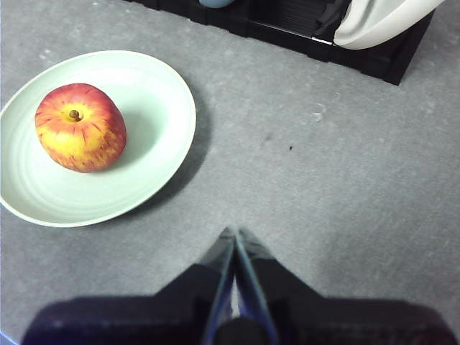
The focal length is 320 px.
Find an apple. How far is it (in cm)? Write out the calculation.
Pixel: (80, 127)
Endpoints: (54, 89), (106, 167)
Size in pixels = sqrt((106 - 54)^2 + (167 - 89)^2) = 94 px
Physical size ≈ 7.6 cm
Depth = focal length * physical size / size in pixels = 320 * 7.6 / 94 = 25.9 cm
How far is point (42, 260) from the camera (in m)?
0.279
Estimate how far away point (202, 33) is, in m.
0.396
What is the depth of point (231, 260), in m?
0.109
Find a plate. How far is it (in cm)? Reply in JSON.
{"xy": [162, 129], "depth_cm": 32.7}
